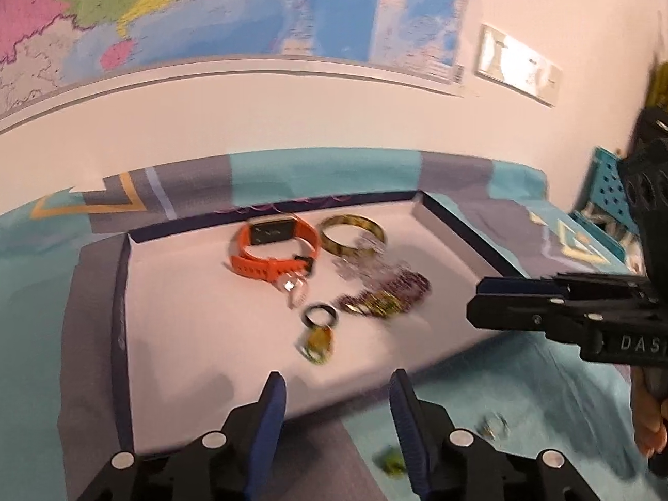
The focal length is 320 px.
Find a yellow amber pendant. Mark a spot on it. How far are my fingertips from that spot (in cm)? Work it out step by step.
Where the fingertips would meet: pixel (336, 381), depth ≈ 13.1 cm
Yellow amber pendant: pixel (317, 348), depth ≈ 18.8 cm
Ahead = object depth − fingertip depth = 18.8 − 13.1 = 5.7 cm
Right of the fingertips ≈ -1.1 cm
Down from the fingertips ≈ -0.5 cm
Straight-line distance = √(ahead² + right² + down²) = √(5.7² + (-1.1)² + (-0.5)²) = 5.8 cm
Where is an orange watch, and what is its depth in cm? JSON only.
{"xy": [257, 232], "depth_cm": 25.5}
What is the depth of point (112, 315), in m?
0.154
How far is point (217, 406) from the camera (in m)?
0.159
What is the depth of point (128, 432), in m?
0.115
